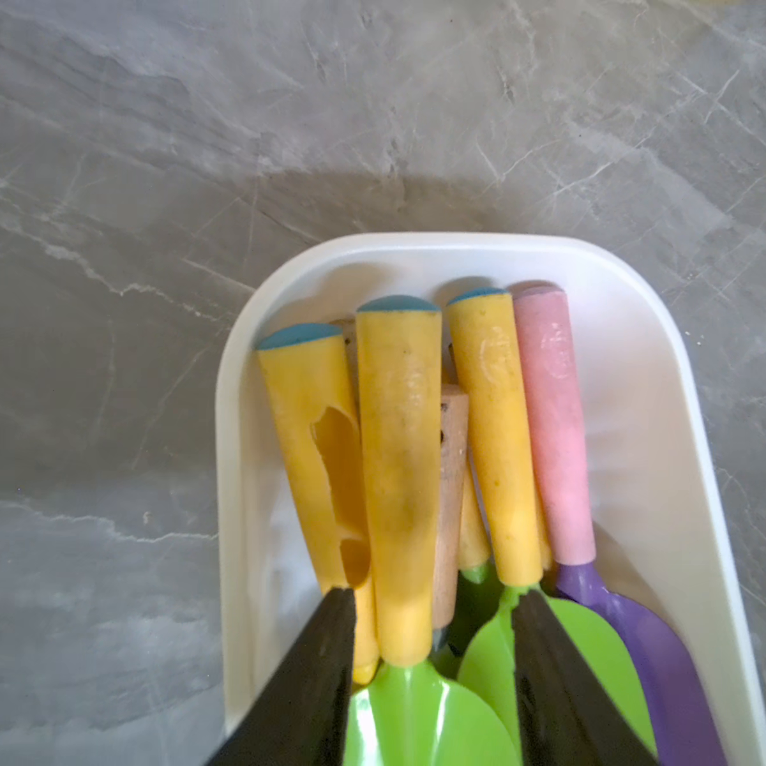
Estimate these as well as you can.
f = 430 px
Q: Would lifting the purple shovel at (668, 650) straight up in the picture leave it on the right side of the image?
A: yes
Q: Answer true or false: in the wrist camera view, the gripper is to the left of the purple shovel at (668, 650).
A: true
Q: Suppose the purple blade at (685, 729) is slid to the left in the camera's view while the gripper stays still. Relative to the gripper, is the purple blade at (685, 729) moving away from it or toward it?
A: toward it
